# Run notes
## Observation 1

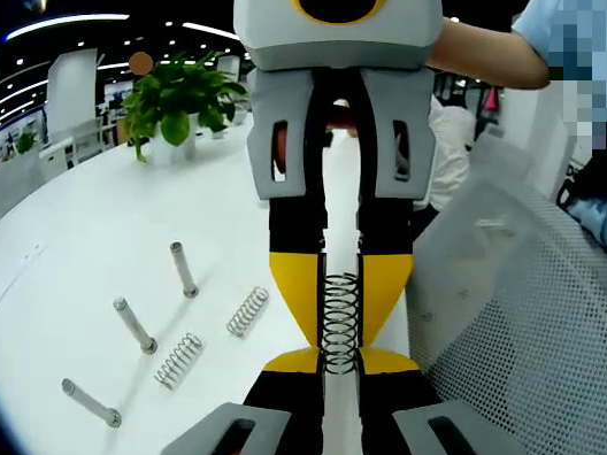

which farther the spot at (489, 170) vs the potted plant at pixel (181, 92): the potted plant at pixel (181, 92)
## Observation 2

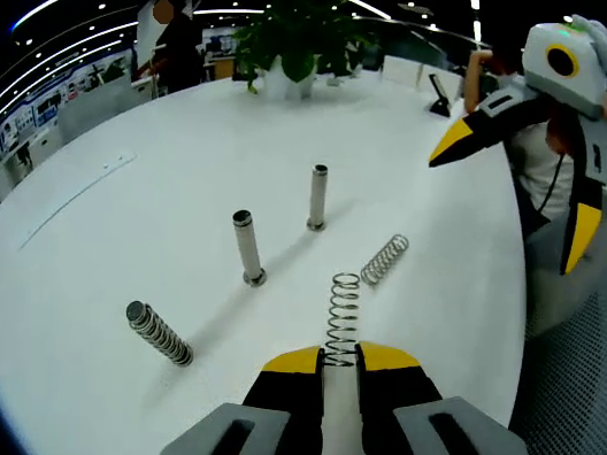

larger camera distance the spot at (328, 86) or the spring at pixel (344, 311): the spot at (328, 86)
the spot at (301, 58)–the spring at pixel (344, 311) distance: 21in
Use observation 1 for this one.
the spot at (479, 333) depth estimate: 6in
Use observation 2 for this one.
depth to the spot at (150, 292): 7in
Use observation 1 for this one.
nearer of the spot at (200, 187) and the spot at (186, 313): the spot at (186, 313)
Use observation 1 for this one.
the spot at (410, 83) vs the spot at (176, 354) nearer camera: the spot at (410, 83)
